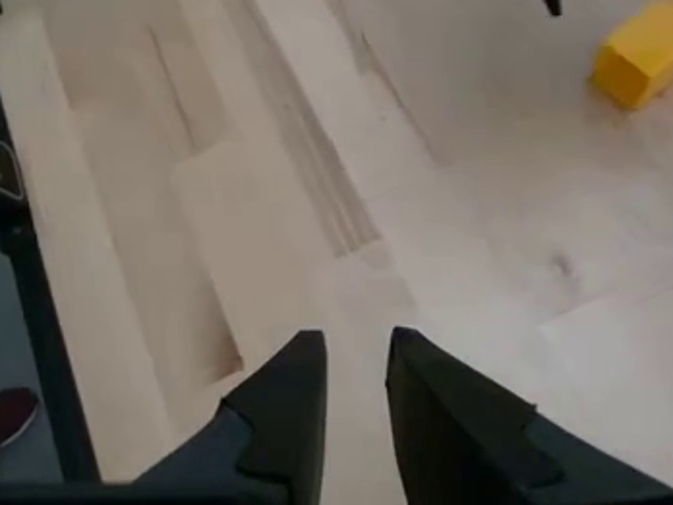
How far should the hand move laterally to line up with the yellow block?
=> Right by 0.156 metres.
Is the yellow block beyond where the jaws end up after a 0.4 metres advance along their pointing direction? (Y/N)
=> N.
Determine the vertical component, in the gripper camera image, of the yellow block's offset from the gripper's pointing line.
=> Up by 0.036 metres.
